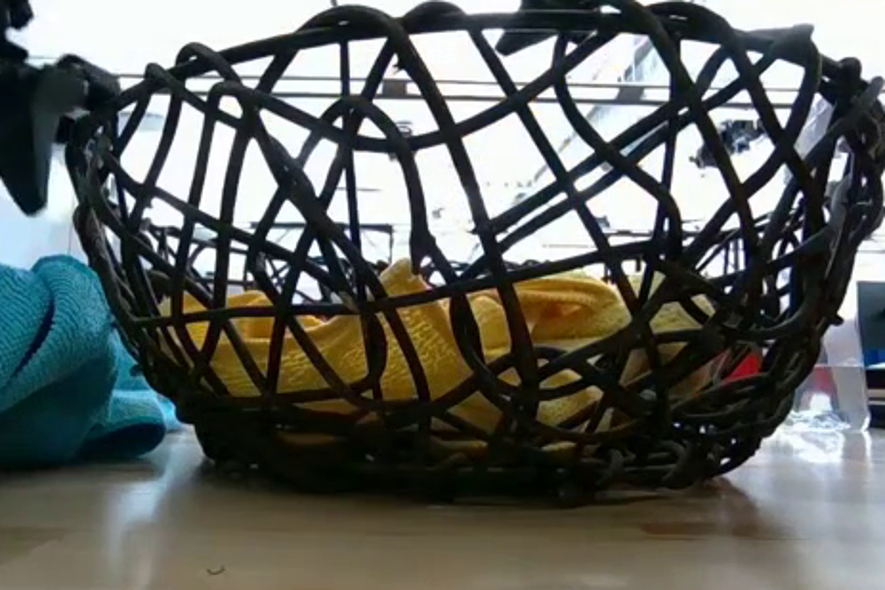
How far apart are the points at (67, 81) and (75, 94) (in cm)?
1.1
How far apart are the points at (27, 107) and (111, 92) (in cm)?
5.6
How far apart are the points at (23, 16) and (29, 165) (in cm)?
7.7
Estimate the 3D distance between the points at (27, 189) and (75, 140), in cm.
9.4
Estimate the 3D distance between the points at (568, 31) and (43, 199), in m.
0.35
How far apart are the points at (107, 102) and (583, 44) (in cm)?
33.3
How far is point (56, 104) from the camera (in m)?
0.31
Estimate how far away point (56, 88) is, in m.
0.31
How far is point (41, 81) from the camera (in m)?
0.30
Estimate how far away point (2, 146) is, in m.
0.31
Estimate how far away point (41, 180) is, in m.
0.29
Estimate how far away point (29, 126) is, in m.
0.30
